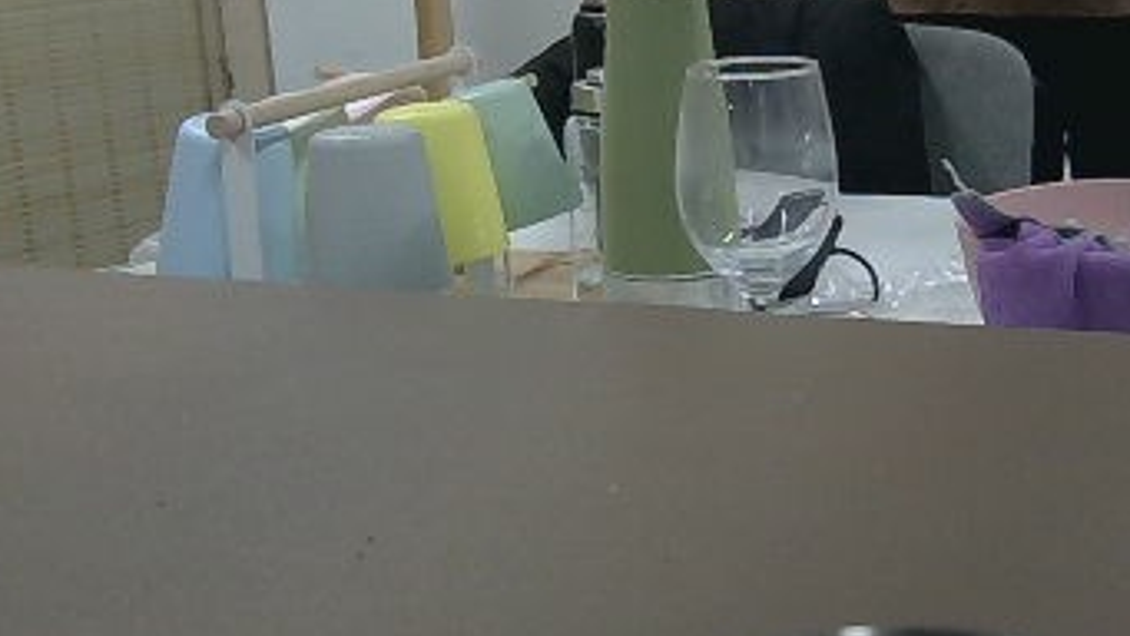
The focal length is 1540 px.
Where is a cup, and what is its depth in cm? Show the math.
Pixel: (372, 190)
Opposite edges: (306, 207), (435, 207)
Apparent size = 435 - 306 = 129 px
Physical size ≈ 6.3 cm
Distance = focal length · physical size / apparent size = 1540 · 6.3 / 129 = 75.2 cm
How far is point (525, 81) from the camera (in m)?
0.938
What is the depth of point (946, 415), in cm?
51.4
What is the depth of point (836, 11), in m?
1.447
